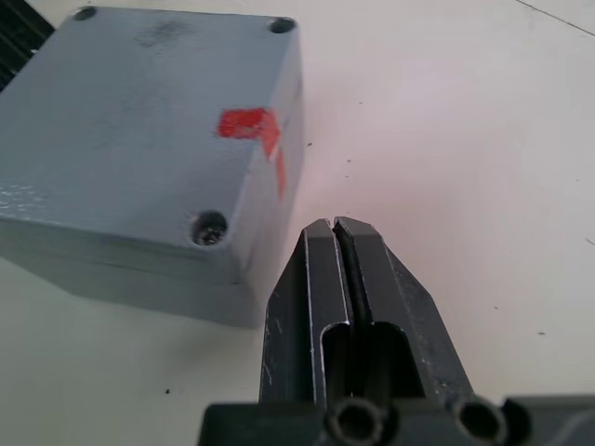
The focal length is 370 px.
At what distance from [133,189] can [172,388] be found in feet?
0.21

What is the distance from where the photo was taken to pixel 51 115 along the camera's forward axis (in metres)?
0.09

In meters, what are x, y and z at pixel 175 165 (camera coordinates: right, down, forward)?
(-0.027, -0.013, 0.081)

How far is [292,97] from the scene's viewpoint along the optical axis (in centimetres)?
11.7

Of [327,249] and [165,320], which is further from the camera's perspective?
[165,320]

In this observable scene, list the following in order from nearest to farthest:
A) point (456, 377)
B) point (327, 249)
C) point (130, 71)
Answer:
point (456, 377)
point (327, 249)
point (130, 71)

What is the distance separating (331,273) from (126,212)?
0.04m

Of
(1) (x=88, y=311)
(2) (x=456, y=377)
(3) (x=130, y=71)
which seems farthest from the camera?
(1) (x=88, y=311)

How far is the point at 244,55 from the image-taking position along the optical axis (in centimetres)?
10.1

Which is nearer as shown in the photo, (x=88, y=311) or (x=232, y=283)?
(x=232, y=283)

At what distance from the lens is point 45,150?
3.32 inches

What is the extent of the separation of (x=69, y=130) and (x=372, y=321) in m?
0.08

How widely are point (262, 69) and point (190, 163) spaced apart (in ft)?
0.12

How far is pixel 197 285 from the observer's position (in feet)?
0.29

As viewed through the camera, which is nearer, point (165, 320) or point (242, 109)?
point (242, 109)

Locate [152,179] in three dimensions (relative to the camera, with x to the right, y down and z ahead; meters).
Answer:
(-0.032, -0.009, 0.079)

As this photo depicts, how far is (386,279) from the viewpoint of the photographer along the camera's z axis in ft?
0.23

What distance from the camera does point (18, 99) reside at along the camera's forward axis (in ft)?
0.30

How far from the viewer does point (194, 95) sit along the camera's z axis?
9.3 centimetres

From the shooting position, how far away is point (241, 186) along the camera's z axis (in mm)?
77

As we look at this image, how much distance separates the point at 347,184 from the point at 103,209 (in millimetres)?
89

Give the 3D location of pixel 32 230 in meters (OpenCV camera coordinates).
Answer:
(-0.058, 0.002, 0.078)

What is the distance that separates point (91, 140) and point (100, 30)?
0.147 feet
